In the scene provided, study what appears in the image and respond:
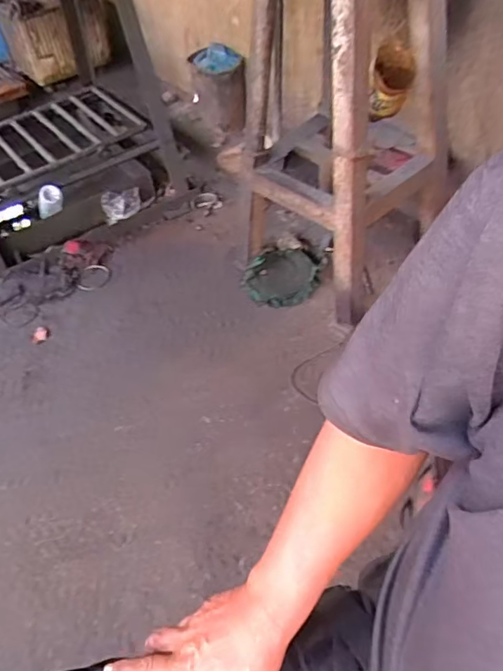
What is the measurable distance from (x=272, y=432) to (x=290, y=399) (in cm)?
9.3

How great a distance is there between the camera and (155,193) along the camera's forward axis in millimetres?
1719

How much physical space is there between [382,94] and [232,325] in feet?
2.117

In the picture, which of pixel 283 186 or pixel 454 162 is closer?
pixel 283 186

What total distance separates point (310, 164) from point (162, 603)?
4.726 ft

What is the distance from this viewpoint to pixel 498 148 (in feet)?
4.206

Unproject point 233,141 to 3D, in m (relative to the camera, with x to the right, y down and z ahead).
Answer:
(-0.069, -0.712, 1.954)

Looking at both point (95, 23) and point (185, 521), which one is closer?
point (185, 521)

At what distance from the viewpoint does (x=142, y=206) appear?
5.558 feet

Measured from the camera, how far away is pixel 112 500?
3.552 ft

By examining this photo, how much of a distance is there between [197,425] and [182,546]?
26.9 cm

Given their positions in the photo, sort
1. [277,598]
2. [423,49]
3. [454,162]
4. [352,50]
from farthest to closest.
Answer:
[454,162] → [423,49] → [352,50] → [277,598]

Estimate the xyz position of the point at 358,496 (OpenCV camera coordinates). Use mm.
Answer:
(84, 127, 425)

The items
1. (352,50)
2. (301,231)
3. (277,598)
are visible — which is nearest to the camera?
(277,598)

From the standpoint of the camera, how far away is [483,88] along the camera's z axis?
127.1 cm

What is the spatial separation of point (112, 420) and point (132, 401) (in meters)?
0.063

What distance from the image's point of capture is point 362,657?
0.455 m

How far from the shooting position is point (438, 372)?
0.799 feet

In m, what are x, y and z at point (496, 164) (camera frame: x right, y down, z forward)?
(0.097, -0.068, 0.217)

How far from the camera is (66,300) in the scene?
1.483 metres

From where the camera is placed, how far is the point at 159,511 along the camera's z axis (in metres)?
1.056

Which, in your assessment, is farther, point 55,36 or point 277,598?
point 55,36

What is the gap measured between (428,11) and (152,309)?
92.6cm
